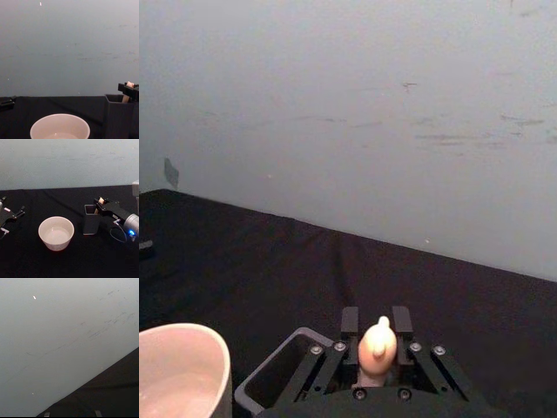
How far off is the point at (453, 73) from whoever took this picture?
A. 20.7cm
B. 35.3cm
B.
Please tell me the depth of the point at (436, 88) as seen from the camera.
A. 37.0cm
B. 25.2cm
A.
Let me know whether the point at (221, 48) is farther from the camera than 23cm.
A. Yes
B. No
A.
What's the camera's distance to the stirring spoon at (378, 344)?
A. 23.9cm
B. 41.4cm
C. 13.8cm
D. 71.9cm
C.
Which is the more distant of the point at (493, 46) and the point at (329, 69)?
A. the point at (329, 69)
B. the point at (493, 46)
A.
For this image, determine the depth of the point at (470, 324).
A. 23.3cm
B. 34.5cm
B.
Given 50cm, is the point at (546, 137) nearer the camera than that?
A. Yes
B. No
A.
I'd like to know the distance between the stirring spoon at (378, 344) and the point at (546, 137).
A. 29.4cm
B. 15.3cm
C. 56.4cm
A.
